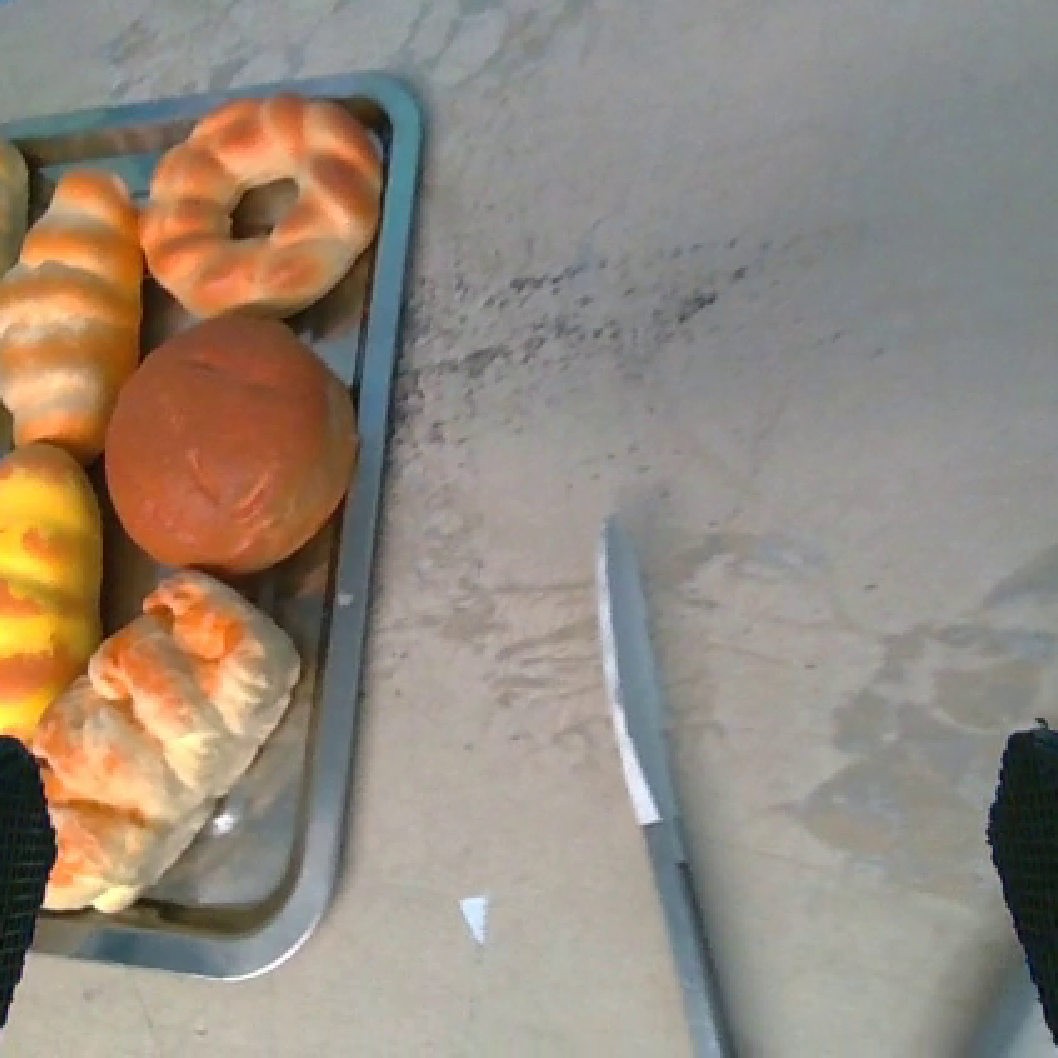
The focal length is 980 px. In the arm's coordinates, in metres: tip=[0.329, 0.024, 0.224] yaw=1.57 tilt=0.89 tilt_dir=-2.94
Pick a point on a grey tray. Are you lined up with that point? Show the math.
Grey tray: at (248, 889)
Where the gripper would land if lowered vertically: (701, 823)
Offset right in the picture ≈ -0.149 m
Offset up in the picture ≈ -0.019 m
Picture right, in the arm's axes = (cos(yaw), sin(yaw)) = (cos(1.57), sin(1.57)) = (0.001, 1.000)
Picture up, in the arm's axes = (-sin(yaw), cos(yaw)) = (-1.000, 0.001)
Move = offset right * picture right + offset up * picture up = -0.149 * (0.001, 1.000) + (-0.019) * (-1.000, 0.001) = (0.019, -0.149) m
Target = tip + move = (0.329, 0.024) + (0.019, -0.149) = (0.348, -0.125) m
Length of the move = sqrt(0.019^2 + (-0.149)^2) = 0.150 m
Lined up (within 0.02 m)? 0.150 >= 0.02, so no
